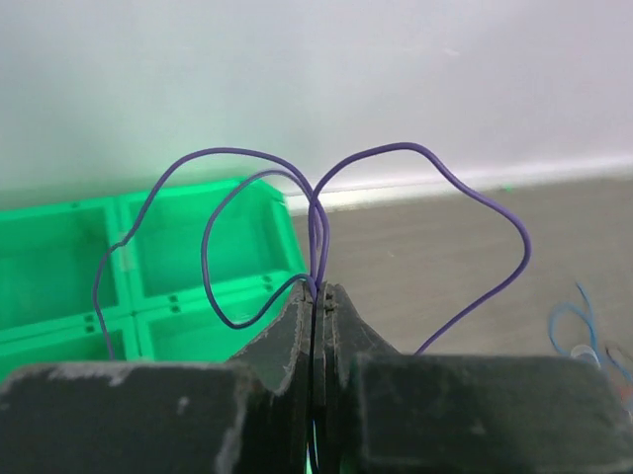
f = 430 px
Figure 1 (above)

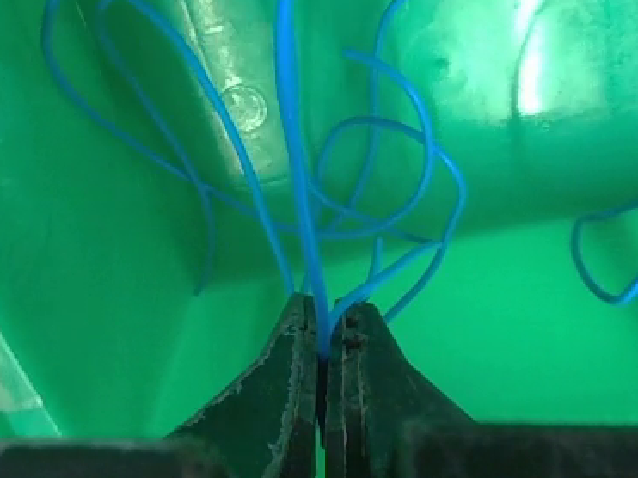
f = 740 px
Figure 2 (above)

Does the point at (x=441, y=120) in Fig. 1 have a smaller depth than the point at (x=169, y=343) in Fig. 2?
no
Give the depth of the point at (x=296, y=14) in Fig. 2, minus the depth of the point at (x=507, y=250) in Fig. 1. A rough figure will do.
-0.44 meters
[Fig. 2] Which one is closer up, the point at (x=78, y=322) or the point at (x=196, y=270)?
the point at (x=78, y=322)
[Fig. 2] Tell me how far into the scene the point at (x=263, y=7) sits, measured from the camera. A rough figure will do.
around 0.17 meters
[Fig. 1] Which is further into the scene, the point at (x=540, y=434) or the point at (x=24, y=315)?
the point at (x=24, y=315)
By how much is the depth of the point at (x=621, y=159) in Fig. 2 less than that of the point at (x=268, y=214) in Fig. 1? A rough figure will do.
0.32 meters
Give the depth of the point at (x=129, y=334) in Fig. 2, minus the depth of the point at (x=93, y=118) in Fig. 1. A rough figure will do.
-0.20 meters
